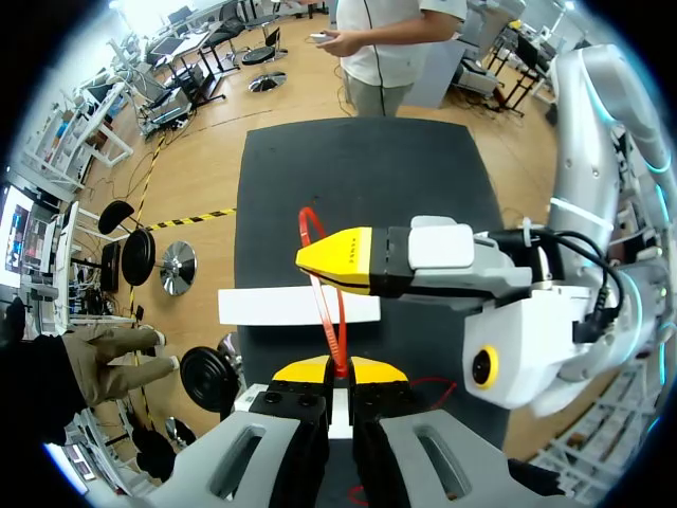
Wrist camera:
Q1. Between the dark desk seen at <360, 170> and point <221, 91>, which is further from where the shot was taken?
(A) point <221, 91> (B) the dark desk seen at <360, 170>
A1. A

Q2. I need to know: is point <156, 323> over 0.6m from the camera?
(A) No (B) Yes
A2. B

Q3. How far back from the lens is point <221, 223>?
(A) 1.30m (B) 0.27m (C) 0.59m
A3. A

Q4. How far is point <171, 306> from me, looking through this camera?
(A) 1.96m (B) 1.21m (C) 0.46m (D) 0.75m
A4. B

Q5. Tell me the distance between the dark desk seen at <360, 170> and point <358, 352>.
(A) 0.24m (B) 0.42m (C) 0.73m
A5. B

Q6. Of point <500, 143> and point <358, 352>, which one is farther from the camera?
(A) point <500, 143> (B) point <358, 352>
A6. A

